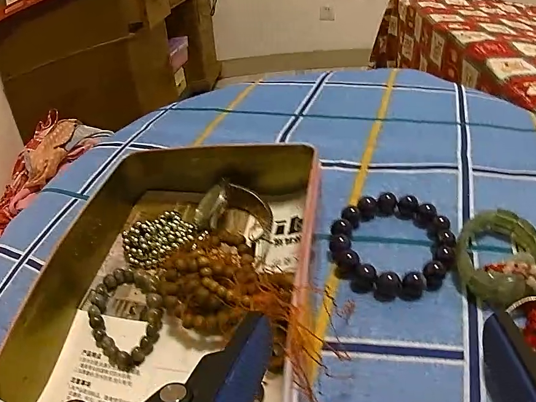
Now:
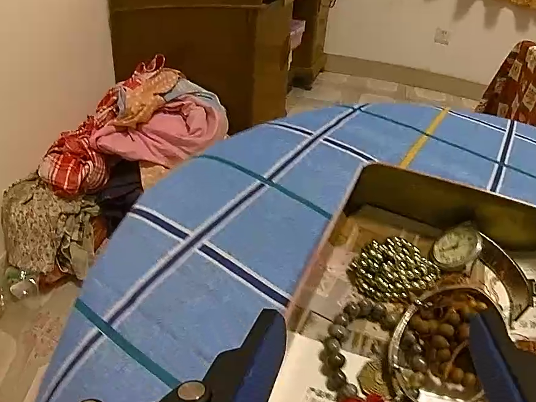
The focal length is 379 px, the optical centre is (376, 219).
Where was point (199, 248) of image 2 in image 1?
[26, 262]
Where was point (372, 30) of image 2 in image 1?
[258, 26]
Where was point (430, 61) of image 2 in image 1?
[321, 41]
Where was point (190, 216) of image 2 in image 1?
[24, 241]
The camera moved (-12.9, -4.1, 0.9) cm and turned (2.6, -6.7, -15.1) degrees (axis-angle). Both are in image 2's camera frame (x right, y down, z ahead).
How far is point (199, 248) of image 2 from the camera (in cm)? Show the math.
In image 1: (26, 262)
Lens distortion: too large to triangulate
Depth by eye ~ 20.7 cm
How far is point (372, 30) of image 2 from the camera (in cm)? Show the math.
In image 1: (258, 26)
Lens distortion: too large to triangulate
Depth by eye ~ 200.7 cm
